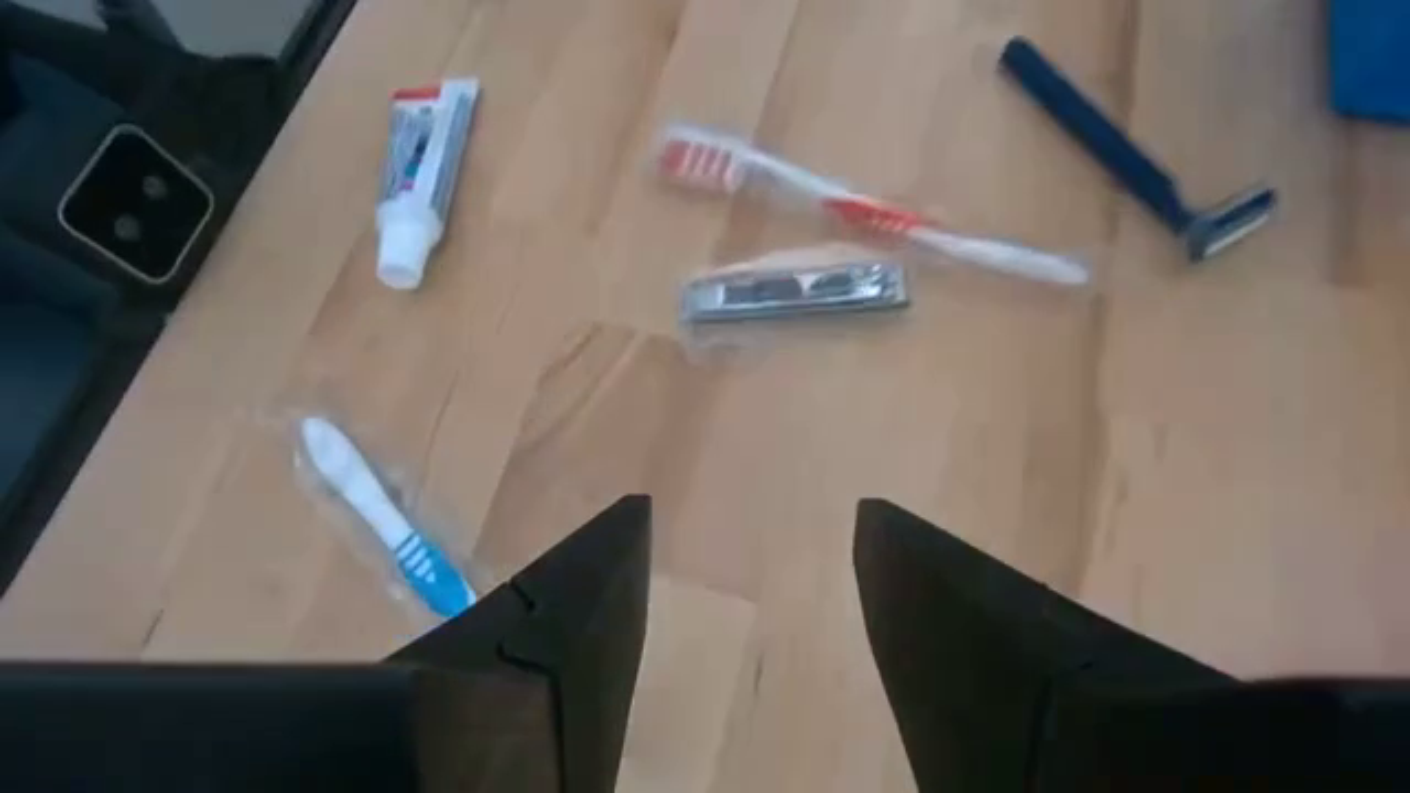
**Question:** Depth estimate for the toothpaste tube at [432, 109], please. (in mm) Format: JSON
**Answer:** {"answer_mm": 284}

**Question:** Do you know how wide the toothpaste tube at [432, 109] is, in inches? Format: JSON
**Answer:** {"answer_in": 1.0}

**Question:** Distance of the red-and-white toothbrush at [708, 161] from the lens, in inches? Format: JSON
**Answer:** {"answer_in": 10.9}

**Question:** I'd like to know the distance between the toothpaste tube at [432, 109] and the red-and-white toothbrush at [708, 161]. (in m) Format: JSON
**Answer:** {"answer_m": 0.113}

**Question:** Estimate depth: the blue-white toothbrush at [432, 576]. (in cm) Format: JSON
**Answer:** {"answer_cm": 21.9}

